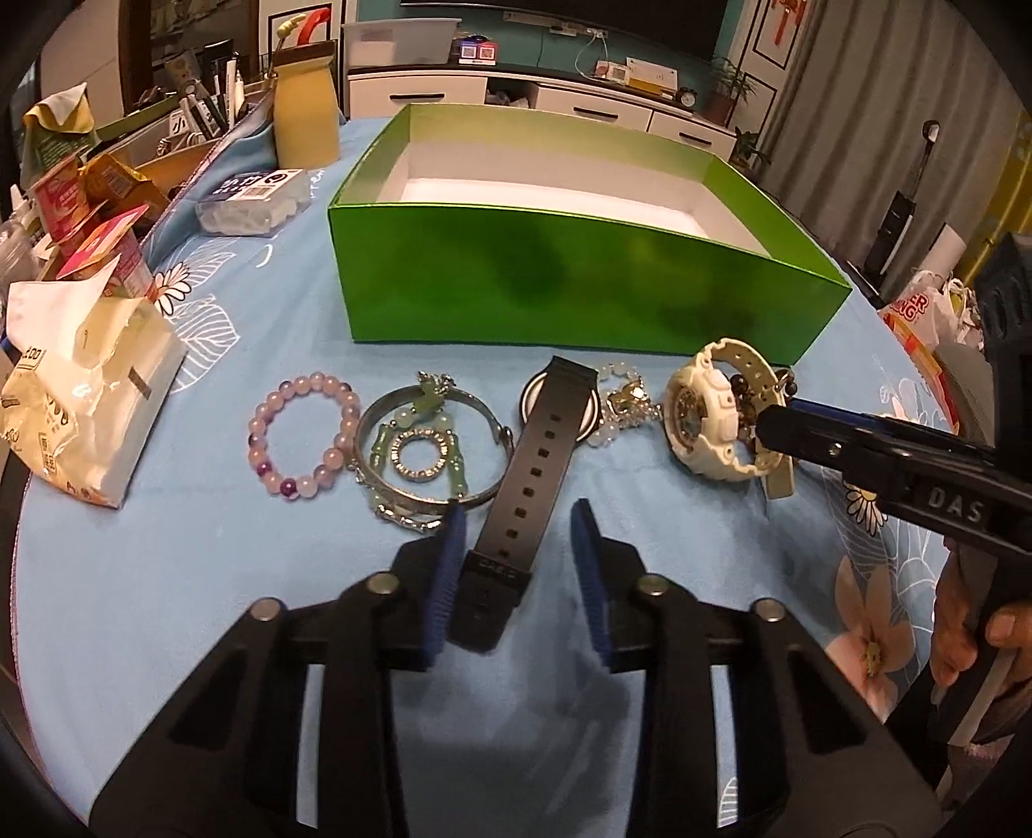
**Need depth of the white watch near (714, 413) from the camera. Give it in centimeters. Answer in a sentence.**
Relative to the camera, the white watch near (714, 413) sits at a depth of 13.9 cm.

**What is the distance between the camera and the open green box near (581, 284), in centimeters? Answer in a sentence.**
In camera coordinates, the open green box near (581, 284) has a depth of 16.3 cm.

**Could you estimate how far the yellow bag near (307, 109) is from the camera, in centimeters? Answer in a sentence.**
The distance from the camera to the yellow bag near (307, 109) is 25.3 cm.

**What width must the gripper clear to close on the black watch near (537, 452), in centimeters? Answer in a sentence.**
Edge to edge, the black watch near (537, 452) spans 1.8 cm.

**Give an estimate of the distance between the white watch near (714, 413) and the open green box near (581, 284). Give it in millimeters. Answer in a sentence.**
The vector from the white watch near (714, 413) to the open green box near (581, 284) has a length of 77 mm.

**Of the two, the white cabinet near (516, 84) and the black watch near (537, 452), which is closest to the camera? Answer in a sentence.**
The nearer to the camera, of the white cabinet near (516, 84) and the black watch near (537, 452), is the black watch.

